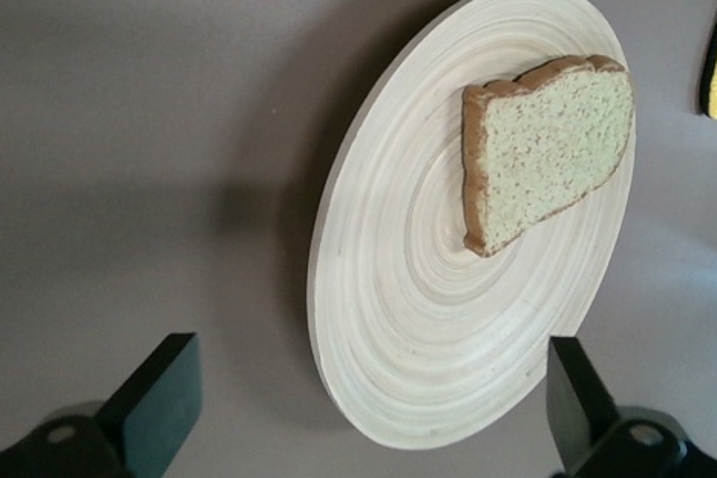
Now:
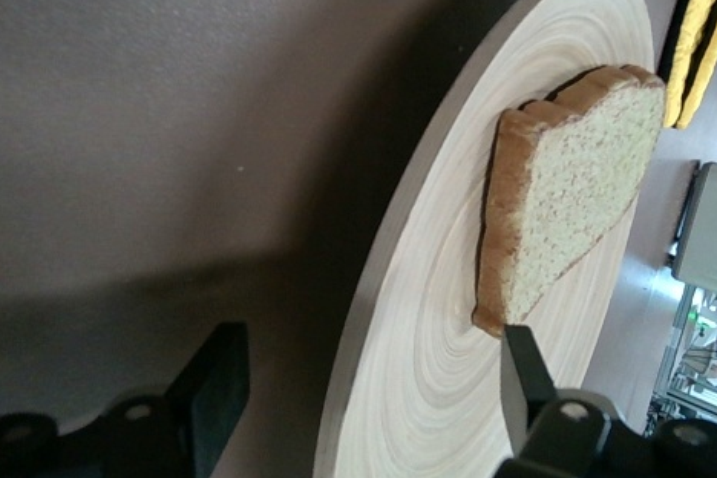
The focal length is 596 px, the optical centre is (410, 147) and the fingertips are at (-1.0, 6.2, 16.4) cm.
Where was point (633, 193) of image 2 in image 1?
[617, 160]
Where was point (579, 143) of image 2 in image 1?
[536, 111]
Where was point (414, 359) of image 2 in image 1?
[406, 259]
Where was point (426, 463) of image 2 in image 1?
[425, 339]
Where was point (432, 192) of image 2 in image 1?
[396, 136]
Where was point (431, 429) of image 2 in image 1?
[429, 316]
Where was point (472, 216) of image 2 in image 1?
[453, 162]
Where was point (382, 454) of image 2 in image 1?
[379, 317]
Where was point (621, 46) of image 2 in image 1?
[584, 41]
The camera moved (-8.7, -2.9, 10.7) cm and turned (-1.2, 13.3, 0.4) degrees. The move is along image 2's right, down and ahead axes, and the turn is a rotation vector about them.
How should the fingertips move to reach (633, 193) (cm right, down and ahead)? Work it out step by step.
Same point in image 1: (617, 160)
Lens distortion: small
With the camera's turn undone = (617, 160) rotated by (1.2, -13.3, -0.4) degrees = (471, 146)
Disparity in x = 471 - 633 = -162 px
Pixels from centre = 471 - 410 = 61 px
Depth = (focal length * move right - pixels from centre * move ahead) / disparity = (596 * (-8.7) - 61 * 10.7) / (-162) = (-5185.2 - 652.7) / (-162) = -5837.9 / (-162) = 36.0 cm
Right of the camera = (x - centre x) * depth / focal length = (633 - 410) * 36.0 / 596 = 13.5 cm
Down from the camera = (y - centre y) * depth / focal length = (193 - 147) * 36.0 / 596 = 2.8 cm
Offset = (right, down, depth) - fingertips = (13.5, 2.8, 36.0) - (-1.0, 6.2, 16.4) = (14.5, -3.4, 19.6) cm
Is that point where the fingertips would close? no
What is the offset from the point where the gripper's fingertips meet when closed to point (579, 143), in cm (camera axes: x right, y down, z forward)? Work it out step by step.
Same point in image 1: (536, 111)
Lens distortion: small
With the camera's turn undone = (536, 111) rotated by (1.2, -13.3, -0.4) degrees = (396, 99)
Disparity in x = 396 - 579 = -183 px
Pixels from centre = 396 - 410 = -14 px
Depth = (focal length * move right - pixels from centre * move ahead) / disparity = (596 * (-8.7) - (-14) * 10.7) / (-183) = (-5185.2 - (-149.8)) / (-183) = -5035.4 / (-183) = 27.5 cm
Right of the camera = (x - centre x) * depth / focal length = (579 - 410) * 27.5 / 596 = 7.8 cm
Down from the camera = (y - centre y) * depth / focal length = (143 - 147) * 27.5 / 596 = -0.2 cm
Offset = (right, down, depth) - fingertips = (7.8, -0.2, 27.5) - (-1.0, 6.2, 16.4) = (8.8, -6.4, 11.1) cm
Is that point where the fingertips would close? no
